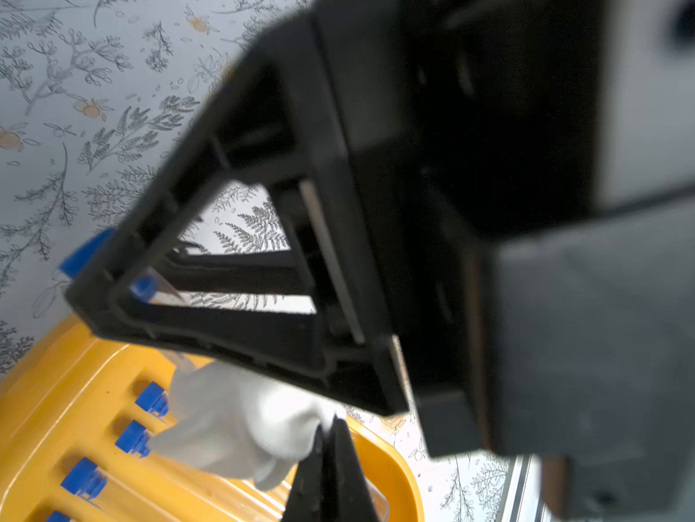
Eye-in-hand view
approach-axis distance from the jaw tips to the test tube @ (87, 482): 3.9 centimetres
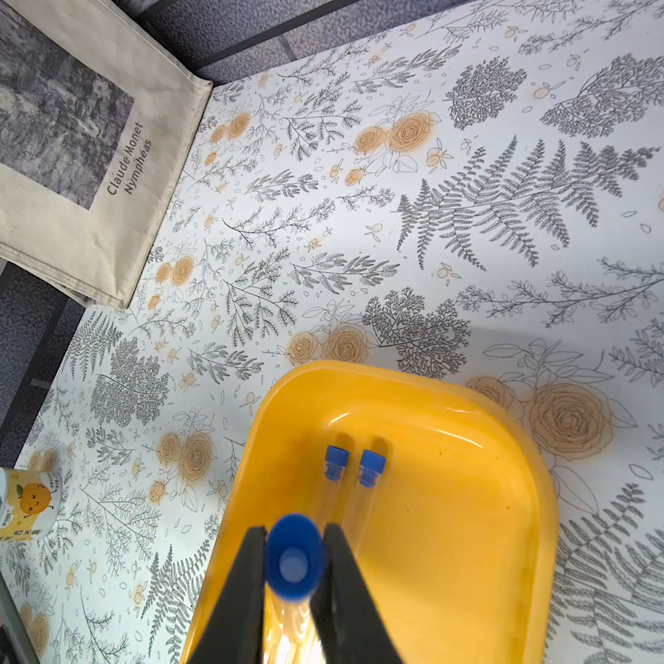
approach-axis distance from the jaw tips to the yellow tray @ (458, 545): 7.7 centimetres
